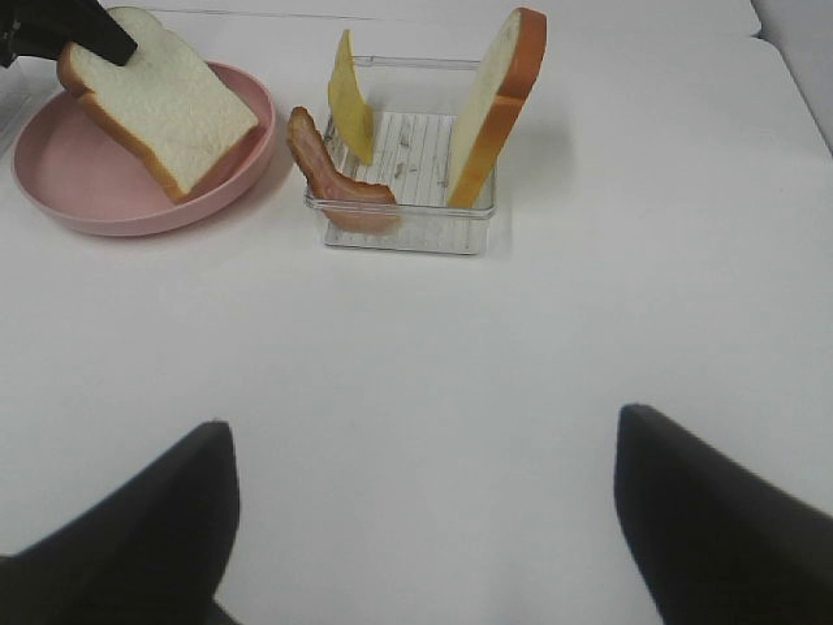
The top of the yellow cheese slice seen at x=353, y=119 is 2.6 inches above the table.
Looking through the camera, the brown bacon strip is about 17.4 inches away.
